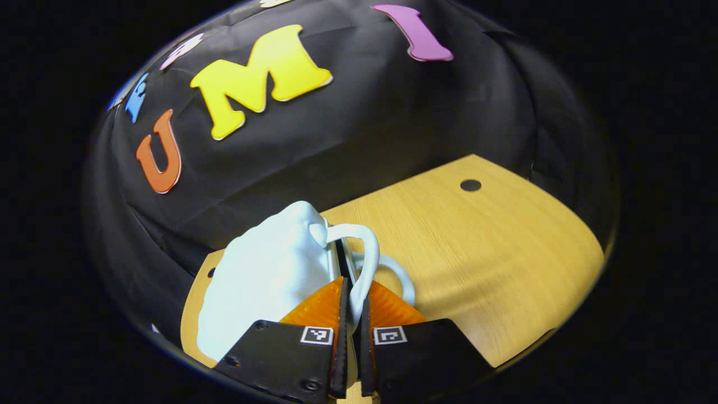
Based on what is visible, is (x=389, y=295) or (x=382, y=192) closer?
(x=389, y=295)

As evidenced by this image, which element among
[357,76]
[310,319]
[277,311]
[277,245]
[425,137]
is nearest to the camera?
[310,319]

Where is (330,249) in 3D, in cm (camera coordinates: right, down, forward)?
(-2.7, 5.1, 16.6)

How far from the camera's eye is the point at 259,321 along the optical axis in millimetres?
60

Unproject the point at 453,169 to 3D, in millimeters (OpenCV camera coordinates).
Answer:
(266, -108, 439)

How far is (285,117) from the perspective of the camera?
0.340 m

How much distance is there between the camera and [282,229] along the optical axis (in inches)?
6.86

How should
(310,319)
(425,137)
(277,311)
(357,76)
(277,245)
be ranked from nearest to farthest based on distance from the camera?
(310,319), (277,311), (277,245), (357,76), (425,137)

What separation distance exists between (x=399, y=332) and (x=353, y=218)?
0.375m

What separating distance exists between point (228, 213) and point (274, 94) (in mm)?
410

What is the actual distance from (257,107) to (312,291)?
437 mm

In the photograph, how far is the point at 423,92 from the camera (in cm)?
34.3

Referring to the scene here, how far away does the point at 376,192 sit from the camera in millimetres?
481

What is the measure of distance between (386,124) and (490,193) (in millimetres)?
306

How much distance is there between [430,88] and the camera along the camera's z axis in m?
0.336

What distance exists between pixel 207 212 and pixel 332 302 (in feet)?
1.929

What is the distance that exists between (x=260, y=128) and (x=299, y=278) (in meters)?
0.394

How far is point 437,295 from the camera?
0.210 m

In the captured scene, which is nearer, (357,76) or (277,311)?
(277,311)

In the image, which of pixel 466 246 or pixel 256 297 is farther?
pixel 466 246

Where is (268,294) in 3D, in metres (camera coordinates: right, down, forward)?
(-0.074, 0.086, 0.117)

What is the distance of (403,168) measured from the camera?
458mm

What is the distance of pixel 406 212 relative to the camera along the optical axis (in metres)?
0.377
